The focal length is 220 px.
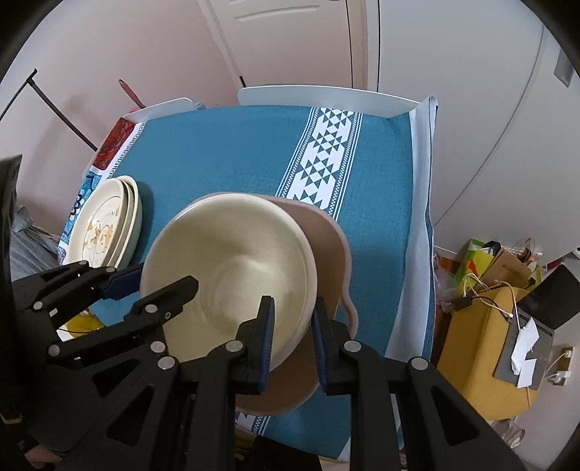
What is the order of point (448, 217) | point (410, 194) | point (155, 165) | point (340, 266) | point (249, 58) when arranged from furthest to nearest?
point (249, 58) > point (448, 217) > point (155, 165) > point (410, 194) > point (340, 266)

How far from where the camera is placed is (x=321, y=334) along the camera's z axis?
0.09 m

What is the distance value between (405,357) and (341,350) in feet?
0.32

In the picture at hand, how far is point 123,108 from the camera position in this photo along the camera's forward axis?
580mm

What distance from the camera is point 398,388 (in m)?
0.06

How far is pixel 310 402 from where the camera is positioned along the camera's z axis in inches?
5.71

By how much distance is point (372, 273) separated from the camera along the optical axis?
6.75 inches

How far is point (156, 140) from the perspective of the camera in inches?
12.04

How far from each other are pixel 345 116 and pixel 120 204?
289 millimetres

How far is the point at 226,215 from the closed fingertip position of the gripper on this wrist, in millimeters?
68

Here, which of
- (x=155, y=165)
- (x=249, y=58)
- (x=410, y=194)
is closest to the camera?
(x=410, y=194)

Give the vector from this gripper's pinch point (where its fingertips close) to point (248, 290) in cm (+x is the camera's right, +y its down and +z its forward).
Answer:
(-2.8, -0.9, 1.6)

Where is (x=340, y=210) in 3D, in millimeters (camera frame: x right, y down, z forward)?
(47, -34, 195)

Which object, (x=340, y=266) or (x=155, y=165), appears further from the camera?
(x=155, y=165)

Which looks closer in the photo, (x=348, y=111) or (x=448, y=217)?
(x=348, y=111)

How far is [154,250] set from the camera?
0.12 meters

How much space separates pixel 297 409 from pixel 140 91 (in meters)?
1.11

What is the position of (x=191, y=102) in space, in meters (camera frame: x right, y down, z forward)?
(-0.165, -0.251, 0.297)

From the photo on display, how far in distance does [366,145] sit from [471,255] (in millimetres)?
669

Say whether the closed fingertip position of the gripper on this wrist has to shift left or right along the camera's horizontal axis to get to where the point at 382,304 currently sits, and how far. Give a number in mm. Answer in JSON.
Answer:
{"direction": "right", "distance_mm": 72}

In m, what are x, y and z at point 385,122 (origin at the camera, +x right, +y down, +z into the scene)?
(0.115, -0.150, 0.216)

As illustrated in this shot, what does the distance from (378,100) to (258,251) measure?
221 millimetres

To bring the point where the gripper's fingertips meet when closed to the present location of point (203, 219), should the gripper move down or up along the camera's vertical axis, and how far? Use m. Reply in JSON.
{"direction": "up", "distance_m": 0.055}

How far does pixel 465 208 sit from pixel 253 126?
0.63 m

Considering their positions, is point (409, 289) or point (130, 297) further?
point (130, 297)

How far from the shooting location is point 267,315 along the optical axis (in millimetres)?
96

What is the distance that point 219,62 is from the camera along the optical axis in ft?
2.92
